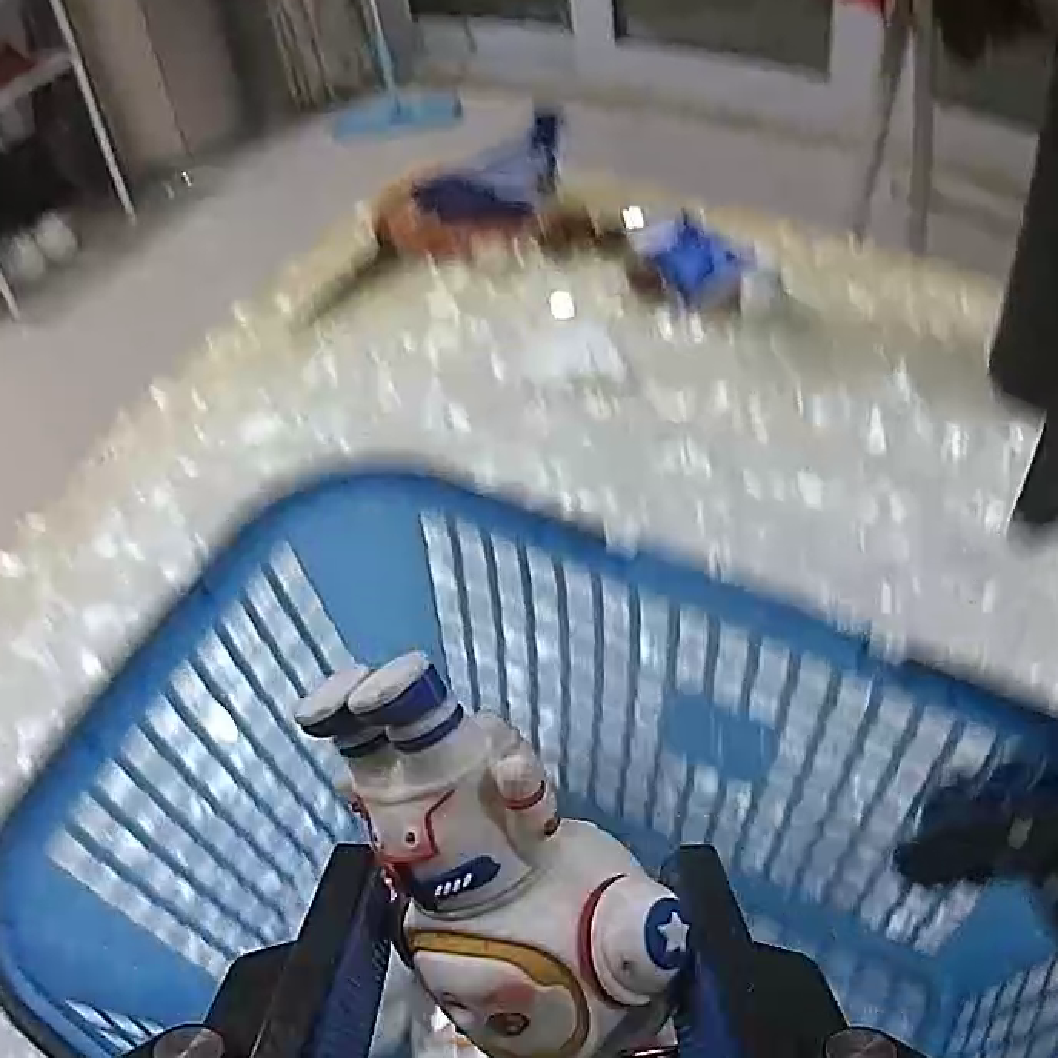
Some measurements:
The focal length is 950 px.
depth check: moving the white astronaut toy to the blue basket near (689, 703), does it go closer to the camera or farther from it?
Farther.
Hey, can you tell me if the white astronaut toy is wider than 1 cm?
Yes.
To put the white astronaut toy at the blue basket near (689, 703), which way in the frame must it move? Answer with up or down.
Up.
